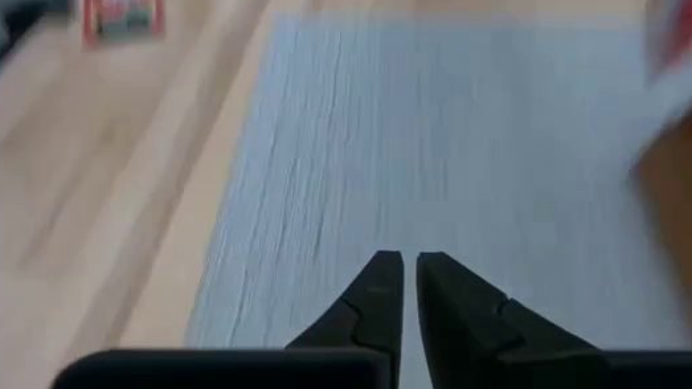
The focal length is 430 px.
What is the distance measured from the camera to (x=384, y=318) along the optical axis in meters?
0.068

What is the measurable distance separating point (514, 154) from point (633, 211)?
76mm

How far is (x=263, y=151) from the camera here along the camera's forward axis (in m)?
0.282

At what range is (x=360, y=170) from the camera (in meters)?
0.270

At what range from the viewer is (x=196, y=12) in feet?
1.203

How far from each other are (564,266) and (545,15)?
0.230m

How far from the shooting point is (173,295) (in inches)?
9.18

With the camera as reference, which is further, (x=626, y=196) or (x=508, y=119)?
(x=508, y=119)

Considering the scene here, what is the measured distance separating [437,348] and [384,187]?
0.182 m

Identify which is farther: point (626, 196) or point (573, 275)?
point (626, 196)

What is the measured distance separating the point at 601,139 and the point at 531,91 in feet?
0.192

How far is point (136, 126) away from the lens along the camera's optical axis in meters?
0.299

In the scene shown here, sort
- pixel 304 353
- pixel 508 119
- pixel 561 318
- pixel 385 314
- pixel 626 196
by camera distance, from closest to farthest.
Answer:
pixel 304 353 → pixel 385 314 → pixel 561 318 → pixel 626 196 → pixel 508 119

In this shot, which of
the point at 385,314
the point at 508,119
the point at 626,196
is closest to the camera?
the point at 385,314

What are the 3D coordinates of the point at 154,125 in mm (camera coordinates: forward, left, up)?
(299, 131, 48)

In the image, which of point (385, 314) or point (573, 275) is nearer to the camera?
point (385, 314)

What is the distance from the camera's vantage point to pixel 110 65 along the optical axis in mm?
334

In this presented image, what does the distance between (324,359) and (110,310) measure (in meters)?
0.234

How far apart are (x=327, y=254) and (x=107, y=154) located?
0.164 metres

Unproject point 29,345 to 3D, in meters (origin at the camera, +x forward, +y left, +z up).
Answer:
(0.223, 0.158, -0.076)

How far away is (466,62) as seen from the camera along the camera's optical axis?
32.0 centimetres

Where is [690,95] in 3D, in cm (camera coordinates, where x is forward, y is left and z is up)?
(29.2, -24.8, 7.1)

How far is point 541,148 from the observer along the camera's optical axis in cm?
27.3
